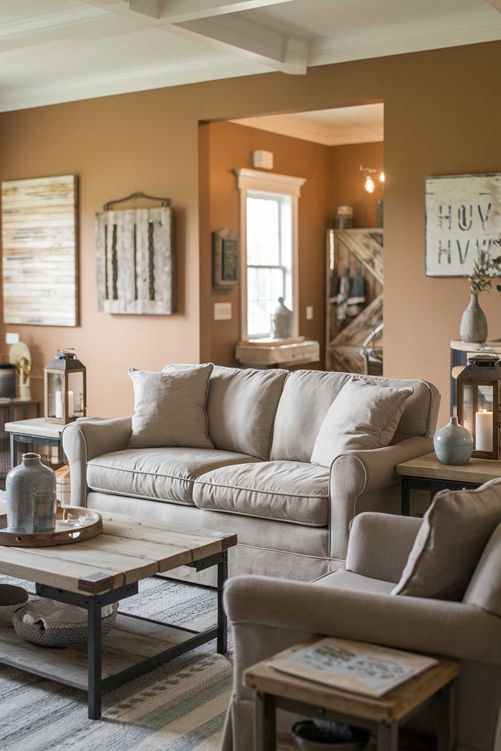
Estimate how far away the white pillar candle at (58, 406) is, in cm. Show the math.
Opposite edges: (58, 390), (58, 419)
Physical span ≈ 16.8 cm
Span in the image = 419 − 390 = 29 px
Focal length ≈ 860 px
Distance = focal length × physical span / span in the image = 860 × 16.8 / 29 = 498.2 cm
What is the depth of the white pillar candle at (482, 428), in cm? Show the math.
Opposite edges: (484, 409), (484, 452)
Physical span ≈ 17.6 cm
Span in the image = 452 − 409 = 43 px
Distance = focal length × physical span / span in the image = 860 × 17.6 / 43 = 352.0 cm
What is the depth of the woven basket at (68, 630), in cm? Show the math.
Opposite edges: (12, 625), (114, 623)
Physical span ≈ 36.5 cm
Span in the image = √((114 − 12)² + (625 − 623)²) = 102 px
Distance = focal length × physical span / span in the image = 860 × 36.5 / 102 = 307.7 cm
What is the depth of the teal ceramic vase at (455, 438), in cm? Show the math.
Opposite edges: (453, 416), (453, 465)
Physical span ≈ 19.6 cm
Span in the image = 465 − 416 = 49 px
Distance = focal length × physical span / span in the image = 860 × 19.6 / 49 = 344.0 cm
